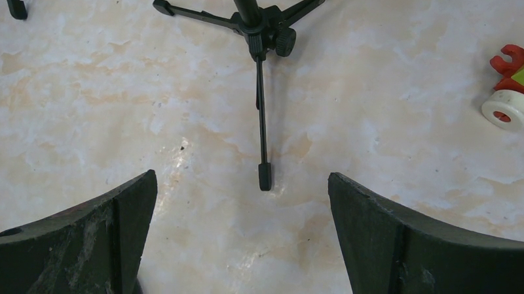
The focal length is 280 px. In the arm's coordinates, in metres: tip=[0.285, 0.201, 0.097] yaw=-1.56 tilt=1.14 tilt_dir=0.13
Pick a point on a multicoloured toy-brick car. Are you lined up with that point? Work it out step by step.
Multicoloured toy-brick car: at (505, 107)
Spot straight below the gripper: (268, 188)
Error right in the picture ~ 0.158 m
Error up in the picture ~ 0.046 m
Picture right, in the arm's axes = (cos(yaw), sin(yaw)) = (cos(-1.56), sin(-1.56)) = (0.011, -1.000)
Picture up, in the arm's axes = (-sin(yaw), cos(yaw)) = (1.000, 0.011)
Move = error right * picture right + error up * picture up = 0.158 * (0.011, -1.000) + 0.046 * (1.000, 0.011) = (0.048, -0.157) m
New position = tip + move = (0.285, 0.201) + (0.048, -0.157) = (0.333, 0.044) m
Distance to move = sqrt(0.048**2 + (-0.157)**2) = 0.164 m
Lined up (within 0.02 m)? 0.164 >= 0.02, so no
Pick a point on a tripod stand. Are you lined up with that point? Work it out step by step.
Tripod stand: at (262, 24)
Spot straight below the gripper: (268, 188)
Error right in the picture ~ 0.005 m (measured parallel to the ground, though from here the point appears left of the landing spot)
Error up in the picture ~ 0.115 m
Picture right, in the arm's axes = (cos(yaw), sin(yaw)) = (cos(-1.56), sin(-1.56)) = (0.011, -1.000)
Picture up, in the arm's axes = (-sin(yaw), cos(yaw)) = (1.000, 0.011)
Move = error right * picture right + error up * picture up = 0.005 * (0.011, -1.000) + 0.115 * (1.000, 0.011) = (0.115, -0.004) m
New position = tip + move = (0.285, 0.201) + (0.115, -0.004) = (0.400, 0.197) m
Distance to move = sqrt(0.115**2 + (-0.004)**2) = 0.115 m
Lined up (within 0.02 m)? 0.115 >= 0.02, so no
